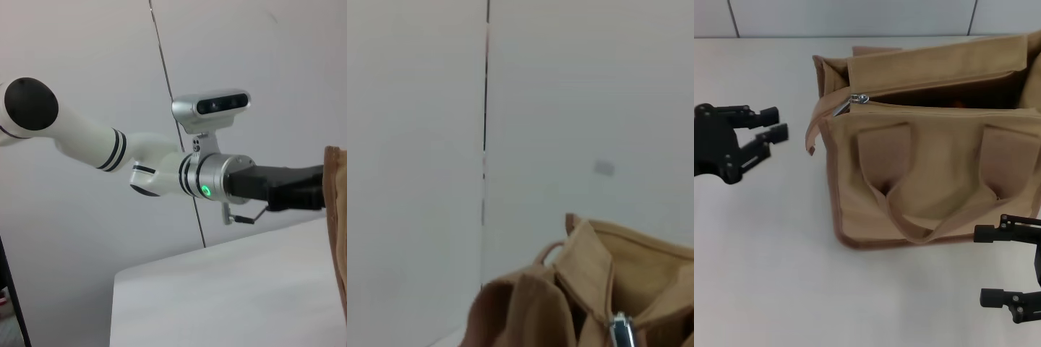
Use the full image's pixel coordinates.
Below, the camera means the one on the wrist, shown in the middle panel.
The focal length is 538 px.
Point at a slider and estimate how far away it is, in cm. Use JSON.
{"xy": [621, 346], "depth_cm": 24.1}
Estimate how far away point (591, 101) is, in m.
0.869
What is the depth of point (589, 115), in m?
0.873
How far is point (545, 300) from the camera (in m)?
0.238
